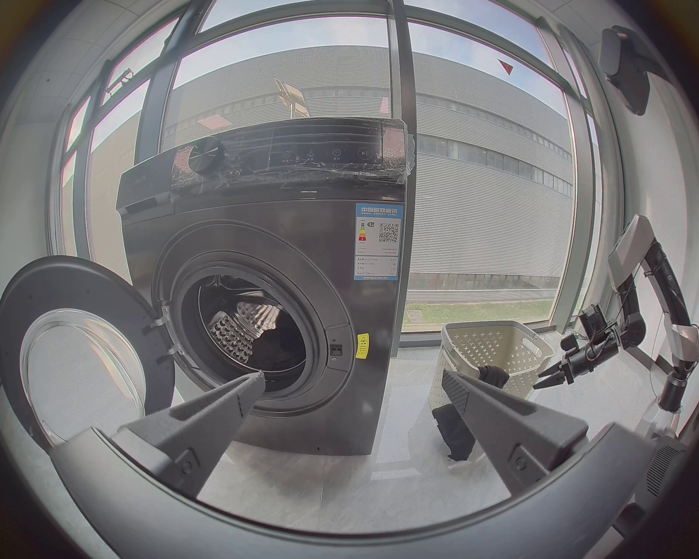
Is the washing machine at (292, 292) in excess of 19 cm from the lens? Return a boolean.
True

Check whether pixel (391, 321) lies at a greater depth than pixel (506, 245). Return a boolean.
False

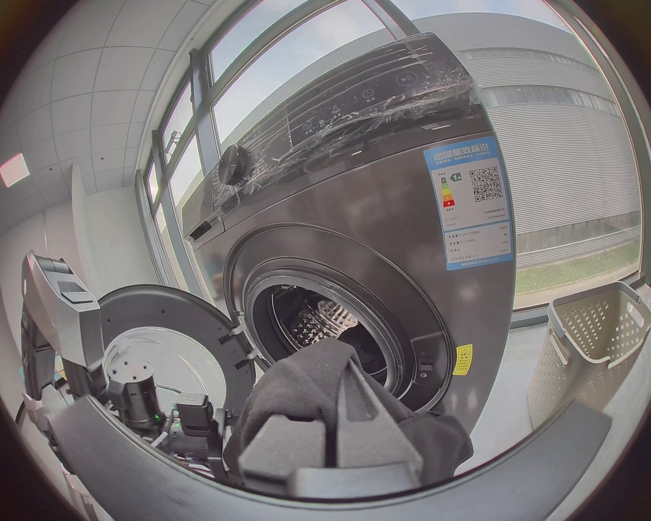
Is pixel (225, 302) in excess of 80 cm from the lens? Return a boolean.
False

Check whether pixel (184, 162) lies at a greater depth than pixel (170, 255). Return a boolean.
False

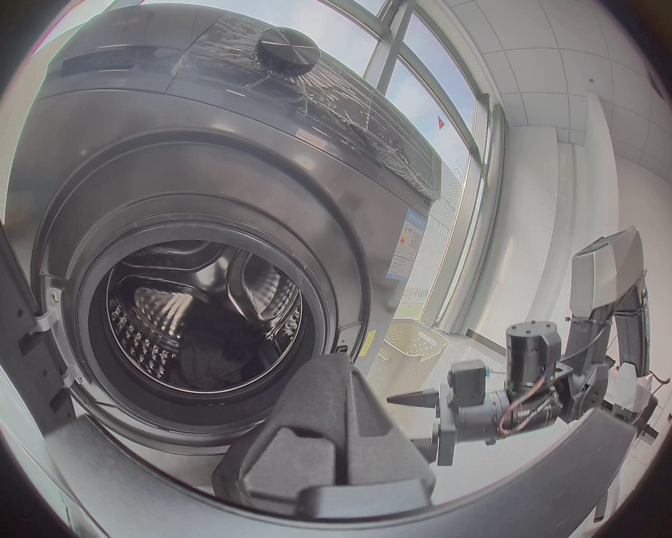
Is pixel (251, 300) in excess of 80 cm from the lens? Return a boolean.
False

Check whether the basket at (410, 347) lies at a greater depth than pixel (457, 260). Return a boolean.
False

